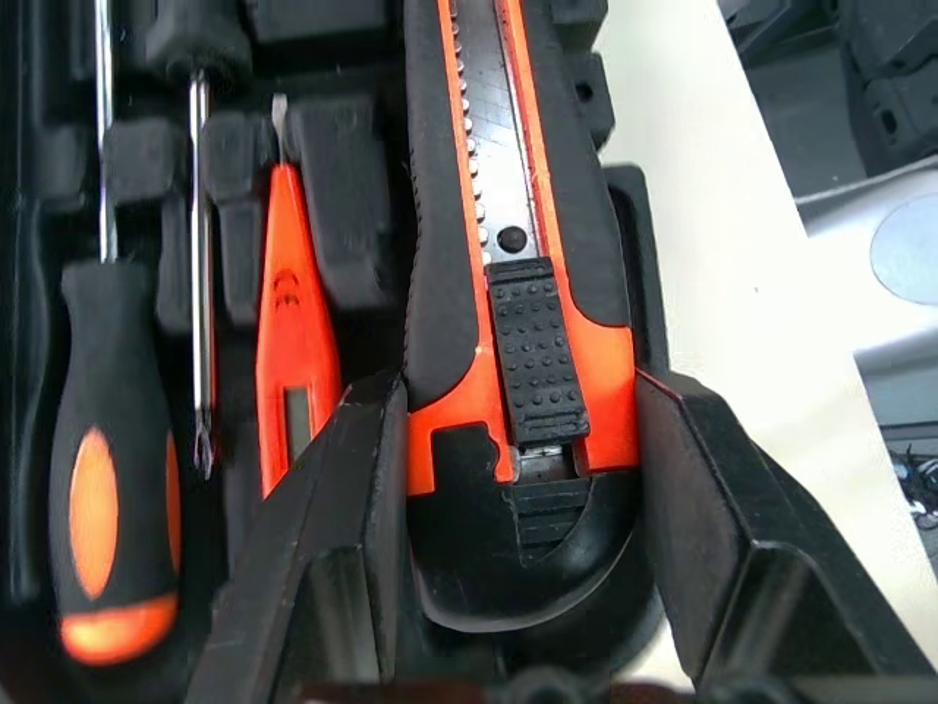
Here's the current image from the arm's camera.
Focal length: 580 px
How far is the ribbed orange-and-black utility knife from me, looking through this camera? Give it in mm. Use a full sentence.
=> Seen from the camera, the ribbed orange-and-black utility knife lies at a depth of 100 millimetres.
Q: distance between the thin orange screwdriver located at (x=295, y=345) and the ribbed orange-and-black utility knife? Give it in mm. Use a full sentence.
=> Taking depth into account, the thin orange screwdriver located at (x=295, y=345) and the ribbed orange-and-black utility knife are 43 millimetres apart.
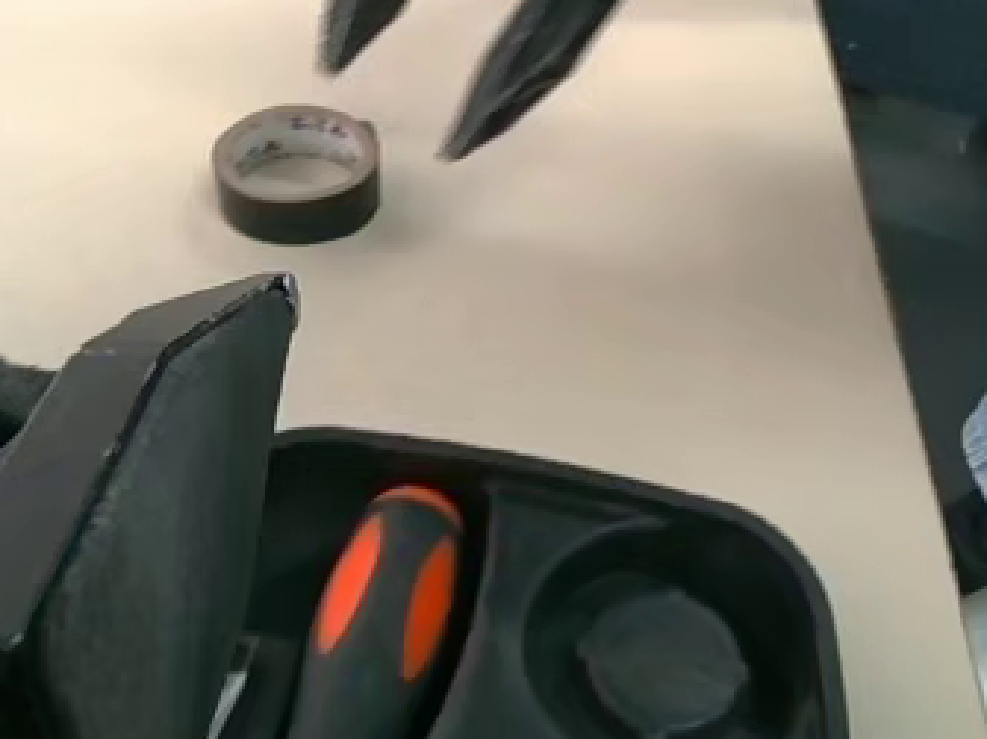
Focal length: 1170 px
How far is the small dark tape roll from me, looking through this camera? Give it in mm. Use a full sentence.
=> Seen from the camera, the small dark tape roll lies at a depth of 363 millimetres.
